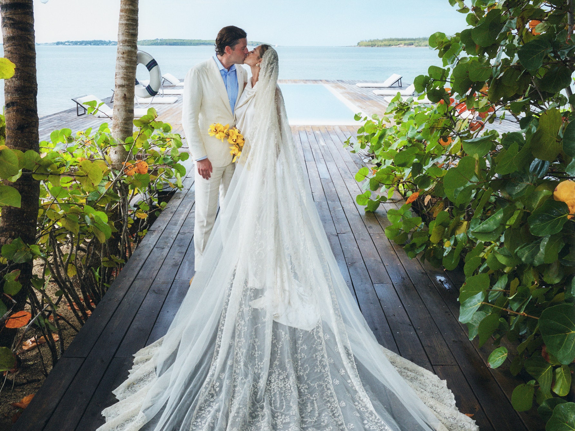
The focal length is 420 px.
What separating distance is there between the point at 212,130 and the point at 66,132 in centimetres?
85

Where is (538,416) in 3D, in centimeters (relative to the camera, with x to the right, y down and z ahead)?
(103, 82, 172)

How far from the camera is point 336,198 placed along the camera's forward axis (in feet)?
14.4

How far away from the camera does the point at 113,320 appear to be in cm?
232

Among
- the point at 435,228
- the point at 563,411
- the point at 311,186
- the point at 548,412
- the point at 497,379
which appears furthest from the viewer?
the point at 311,186

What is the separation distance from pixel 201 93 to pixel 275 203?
86 centimetres

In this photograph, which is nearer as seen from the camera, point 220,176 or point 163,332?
point 163,332

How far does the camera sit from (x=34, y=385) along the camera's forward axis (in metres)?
2.10

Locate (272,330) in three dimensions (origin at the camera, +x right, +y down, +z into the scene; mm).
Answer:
(-70, 527, 1926)

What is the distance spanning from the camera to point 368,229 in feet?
12.0

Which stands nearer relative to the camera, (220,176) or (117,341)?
(117,341)

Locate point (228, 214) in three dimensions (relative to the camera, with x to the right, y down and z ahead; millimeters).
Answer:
(-307, -6, 2172)

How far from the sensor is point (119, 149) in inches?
127

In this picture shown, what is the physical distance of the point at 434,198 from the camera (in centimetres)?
327

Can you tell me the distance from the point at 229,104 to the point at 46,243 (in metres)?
1.26

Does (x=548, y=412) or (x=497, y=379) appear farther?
(x=497, y=379)

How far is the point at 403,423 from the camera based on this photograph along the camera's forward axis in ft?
5.24

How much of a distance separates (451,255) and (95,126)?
7788 millimetres

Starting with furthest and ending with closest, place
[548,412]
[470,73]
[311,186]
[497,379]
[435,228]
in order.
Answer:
[311,186] > [435,228] > [497,379] > [470,73] > [548,412]

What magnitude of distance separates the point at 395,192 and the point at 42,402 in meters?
3.65

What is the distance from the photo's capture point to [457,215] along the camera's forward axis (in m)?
1.97

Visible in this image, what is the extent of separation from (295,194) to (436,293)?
1203 millimetres

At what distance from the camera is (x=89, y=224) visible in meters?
1.76
